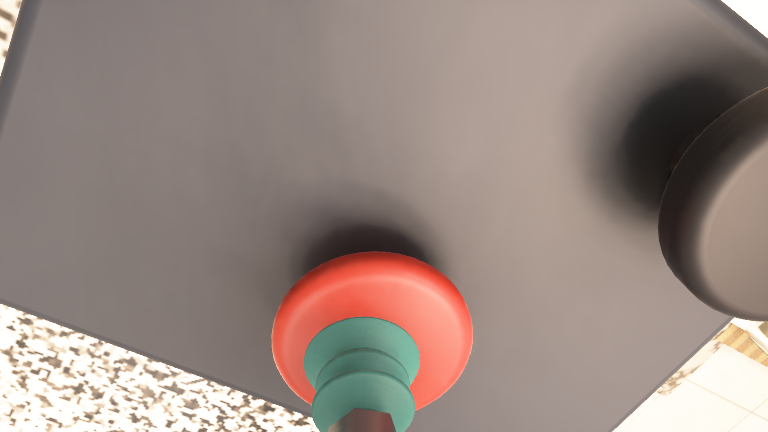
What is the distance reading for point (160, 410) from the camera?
0.671 ft

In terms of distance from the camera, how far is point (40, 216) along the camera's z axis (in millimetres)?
114

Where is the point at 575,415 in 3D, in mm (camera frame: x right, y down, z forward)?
(55, 57, 152)

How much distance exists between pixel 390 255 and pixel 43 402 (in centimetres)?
17.1

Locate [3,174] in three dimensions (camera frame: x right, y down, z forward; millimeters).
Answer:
(-79, -9, 109)

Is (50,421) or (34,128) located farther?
(50,421)

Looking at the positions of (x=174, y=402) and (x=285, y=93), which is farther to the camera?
(x=174, y=402)

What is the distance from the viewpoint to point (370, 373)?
98mm

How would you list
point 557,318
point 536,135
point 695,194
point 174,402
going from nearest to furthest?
point 695,194
point 536,135
point 557,318
point 174,402

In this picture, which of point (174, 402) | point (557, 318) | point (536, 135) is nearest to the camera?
point (536, 135)

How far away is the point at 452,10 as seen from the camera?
100 mm

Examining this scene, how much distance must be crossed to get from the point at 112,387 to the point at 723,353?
1.617 meters

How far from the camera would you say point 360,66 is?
0.104 metres

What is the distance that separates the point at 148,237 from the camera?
11.8 cm

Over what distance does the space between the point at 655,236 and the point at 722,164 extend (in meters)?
0.040

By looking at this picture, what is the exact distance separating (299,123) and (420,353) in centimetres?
5.5

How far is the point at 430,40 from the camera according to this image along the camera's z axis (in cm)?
10.2

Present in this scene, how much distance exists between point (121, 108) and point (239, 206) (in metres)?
0.030

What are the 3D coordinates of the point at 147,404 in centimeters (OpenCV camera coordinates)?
(-9.1, 7.2, 20.3)

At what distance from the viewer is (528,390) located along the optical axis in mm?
147

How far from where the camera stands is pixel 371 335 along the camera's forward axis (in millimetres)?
107

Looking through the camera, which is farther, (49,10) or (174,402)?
(174,402)

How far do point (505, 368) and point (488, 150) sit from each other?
0.207 ft
